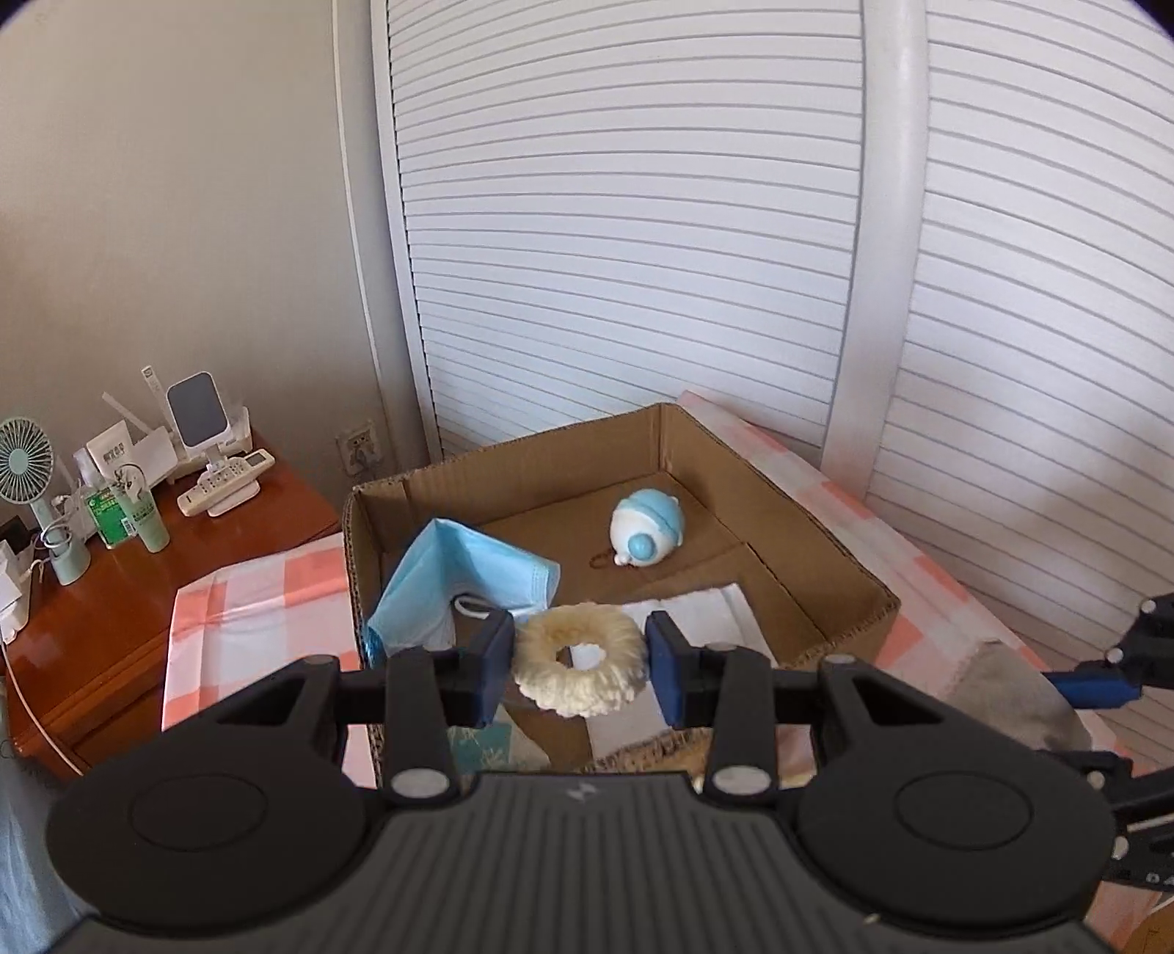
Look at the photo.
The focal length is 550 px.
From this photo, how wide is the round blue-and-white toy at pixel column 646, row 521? Approx. 4.7 cm.
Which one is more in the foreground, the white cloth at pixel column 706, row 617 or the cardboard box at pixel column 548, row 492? The white cloth.
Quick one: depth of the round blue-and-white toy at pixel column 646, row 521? Approx. 34.1 cm.
